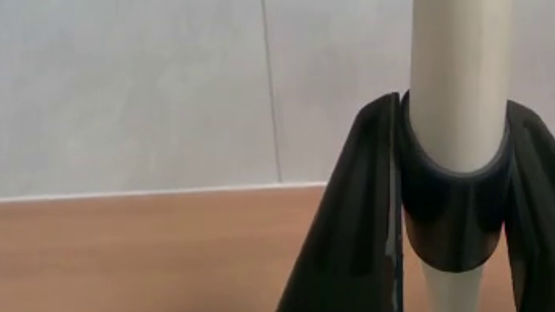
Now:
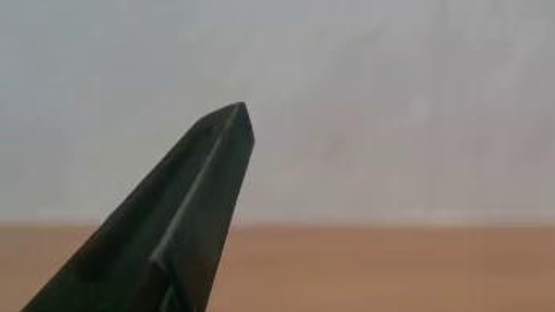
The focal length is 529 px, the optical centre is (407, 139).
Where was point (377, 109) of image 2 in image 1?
[185, 42]
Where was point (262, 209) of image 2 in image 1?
[54, 177]
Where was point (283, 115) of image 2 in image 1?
[51, 54]
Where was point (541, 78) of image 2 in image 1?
out of view
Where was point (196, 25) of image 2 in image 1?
out of view
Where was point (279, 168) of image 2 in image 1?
[64, 125]
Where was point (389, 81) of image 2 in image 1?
[194, 4]
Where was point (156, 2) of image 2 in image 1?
out of view
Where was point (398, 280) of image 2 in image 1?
[207, 274]
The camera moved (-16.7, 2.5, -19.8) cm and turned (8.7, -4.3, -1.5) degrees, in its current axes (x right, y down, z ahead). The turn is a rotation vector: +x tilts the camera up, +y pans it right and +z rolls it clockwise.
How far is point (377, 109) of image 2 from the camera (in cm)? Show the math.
Same point in image 1: (185, 42)
Lens distortion: small
Corrected for the turn = (185, 42) rotated by (-8.7, 4.3, 1.5) degrees = (235, 120)
Disparity in x = 235 − 377 = -142 px
Pixels from centre = 235 − 407 = -172 px
Depth = (focal length × move right − pixels from centre × move ahead) / disparity = (529 × (-16.7) − (-172) × (-19.8)) / (-142) = (-8834.3 − 3405.6) / (-142) = -12239.9 / (-142) = 86.2 cm
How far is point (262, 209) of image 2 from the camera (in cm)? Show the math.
Same point in image 1: (54, 177)
Lens distortion: small
Corrected for the turn = (54, 177) rotated by (-8.7, 4.3, 1.5) degrees = (100, 247)
Disparity in x = 100 − 262 = -162 px
Pixels from centre = 100 − 407 = -307 px
Depth = (focal length × move right − pixels from centre × move ahead) / disparity = (529 × (-16.7) − (-307) × (-19.8)) / (-162) = (-8834.3 − 6078.6) / (-162) = -14912.9 / (-162) = 92.1 cm
